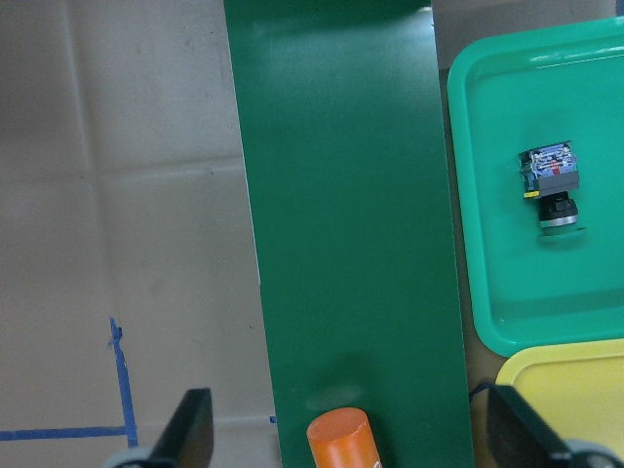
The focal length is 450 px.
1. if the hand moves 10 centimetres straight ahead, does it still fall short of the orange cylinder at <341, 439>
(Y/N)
Y
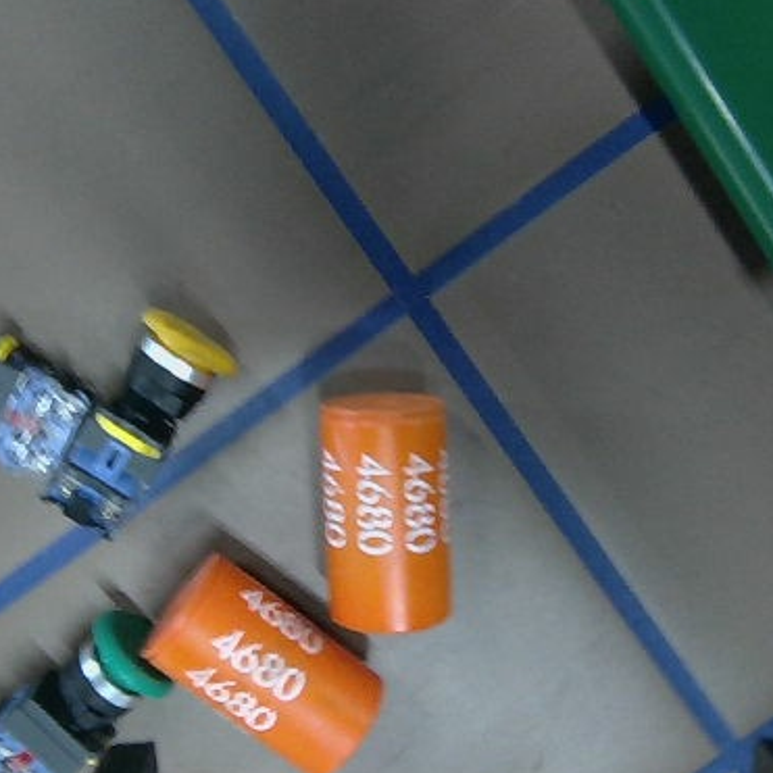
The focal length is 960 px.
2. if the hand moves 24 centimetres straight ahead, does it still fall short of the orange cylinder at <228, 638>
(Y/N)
N
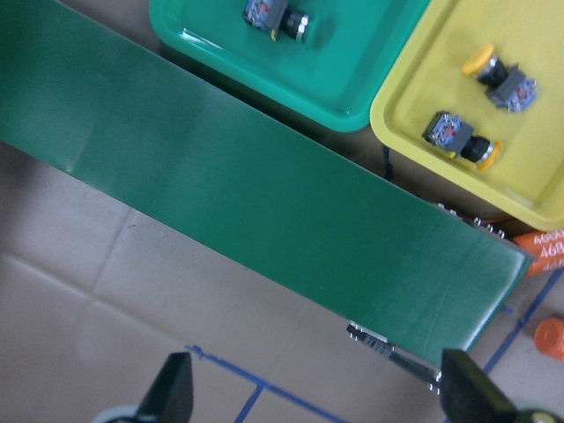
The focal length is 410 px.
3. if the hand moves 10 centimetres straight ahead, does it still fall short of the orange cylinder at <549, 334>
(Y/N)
Y
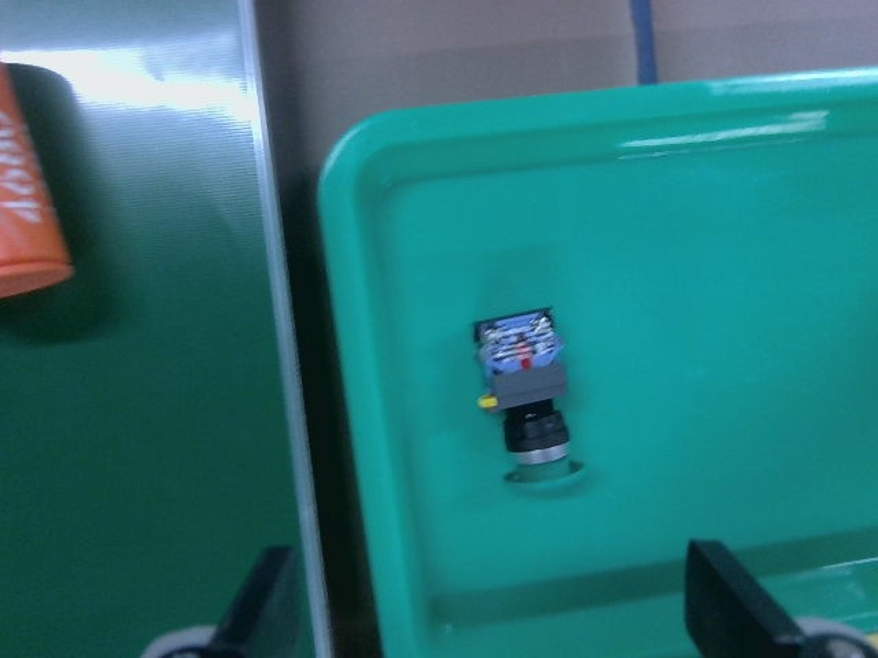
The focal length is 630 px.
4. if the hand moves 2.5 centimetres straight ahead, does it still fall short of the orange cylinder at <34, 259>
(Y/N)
Y
